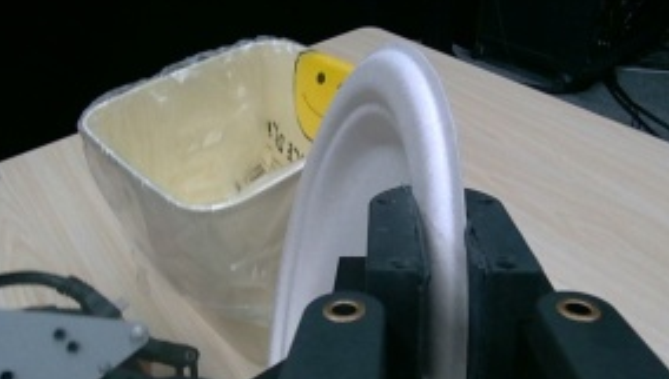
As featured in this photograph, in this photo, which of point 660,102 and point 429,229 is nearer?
point 429,229

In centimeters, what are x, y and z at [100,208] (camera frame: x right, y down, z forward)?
(-21.5, 1.8, 49.4)

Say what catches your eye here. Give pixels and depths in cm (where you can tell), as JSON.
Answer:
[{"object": "plate", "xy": [394, 125]}, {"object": "tub", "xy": [199, 165], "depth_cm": 39.7}]

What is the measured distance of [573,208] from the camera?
0.423 m

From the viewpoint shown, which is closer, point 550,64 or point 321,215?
point 321,215

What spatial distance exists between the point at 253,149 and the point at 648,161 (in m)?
0.367

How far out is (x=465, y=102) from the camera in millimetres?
581

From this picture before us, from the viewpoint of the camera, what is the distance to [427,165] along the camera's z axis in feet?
0.304

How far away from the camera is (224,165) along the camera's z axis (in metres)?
0.412

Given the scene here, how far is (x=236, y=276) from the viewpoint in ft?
0.889

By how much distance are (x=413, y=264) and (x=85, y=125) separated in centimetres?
29.7

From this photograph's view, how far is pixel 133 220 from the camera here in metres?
0.304

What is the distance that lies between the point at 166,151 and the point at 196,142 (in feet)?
0.075

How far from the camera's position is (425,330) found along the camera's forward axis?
0.264ft

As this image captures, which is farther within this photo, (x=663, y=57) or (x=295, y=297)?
(x=663, y=57)

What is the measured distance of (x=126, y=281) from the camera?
16.41 inches

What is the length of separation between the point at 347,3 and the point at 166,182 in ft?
4.613

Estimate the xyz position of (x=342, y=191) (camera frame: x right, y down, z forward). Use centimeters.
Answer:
(0.4, 0.1, 19.8)
